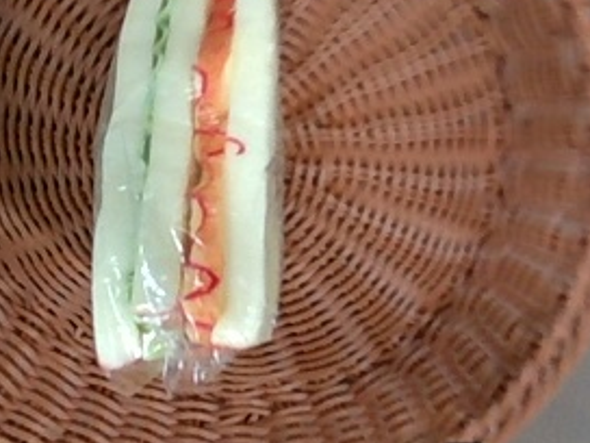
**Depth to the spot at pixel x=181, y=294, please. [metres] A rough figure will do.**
0.23 metres

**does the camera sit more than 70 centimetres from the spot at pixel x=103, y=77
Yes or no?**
no

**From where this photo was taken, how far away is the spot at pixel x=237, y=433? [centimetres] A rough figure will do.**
35 centimetres

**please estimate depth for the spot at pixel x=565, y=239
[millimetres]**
297 millimetres

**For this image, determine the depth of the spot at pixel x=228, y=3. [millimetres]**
273 millimetres

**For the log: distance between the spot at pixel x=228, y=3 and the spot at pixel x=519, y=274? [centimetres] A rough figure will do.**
15 centimetres

